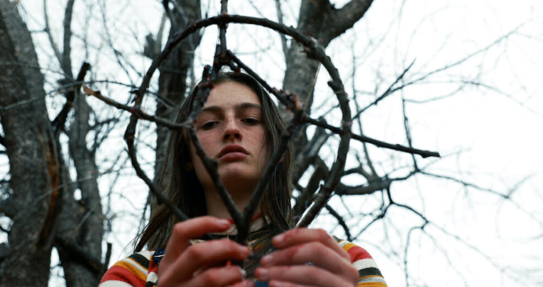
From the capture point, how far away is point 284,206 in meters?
1.72

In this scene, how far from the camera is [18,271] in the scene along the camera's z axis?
3.12m

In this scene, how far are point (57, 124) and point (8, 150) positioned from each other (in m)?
0.38

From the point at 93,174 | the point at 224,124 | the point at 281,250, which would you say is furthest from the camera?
the point at 93,174

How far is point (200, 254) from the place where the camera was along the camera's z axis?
79 centimetres

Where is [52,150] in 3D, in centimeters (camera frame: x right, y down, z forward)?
(-131, 4, 323)

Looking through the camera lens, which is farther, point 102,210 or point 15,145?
point 102,210

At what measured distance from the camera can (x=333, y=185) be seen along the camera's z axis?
34.5 inches

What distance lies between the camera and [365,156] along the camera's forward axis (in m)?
3.45

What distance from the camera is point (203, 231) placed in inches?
31.9

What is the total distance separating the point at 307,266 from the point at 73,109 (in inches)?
134

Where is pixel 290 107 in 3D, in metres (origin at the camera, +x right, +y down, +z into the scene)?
(0.03, -0.06, 0.83)

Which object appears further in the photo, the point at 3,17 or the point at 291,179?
the point at 3,17

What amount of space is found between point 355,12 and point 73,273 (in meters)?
2.42

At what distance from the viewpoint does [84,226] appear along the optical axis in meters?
3.81

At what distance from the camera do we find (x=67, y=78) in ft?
12.1

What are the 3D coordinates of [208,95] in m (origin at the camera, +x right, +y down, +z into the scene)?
(-0.11, -0.08, 0.91)

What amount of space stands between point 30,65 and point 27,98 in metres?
0.25

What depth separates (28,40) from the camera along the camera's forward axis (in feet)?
11.4

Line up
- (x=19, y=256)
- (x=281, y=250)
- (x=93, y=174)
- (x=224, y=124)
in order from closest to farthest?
(x=281, y=250), (x=224, y=124), (x=19, y=256), (x=93, y=174)

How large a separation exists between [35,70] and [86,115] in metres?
0.99

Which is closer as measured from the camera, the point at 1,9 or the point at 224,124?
the point at 224,124

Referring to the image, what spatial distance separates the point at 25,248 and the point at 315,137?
181 cm
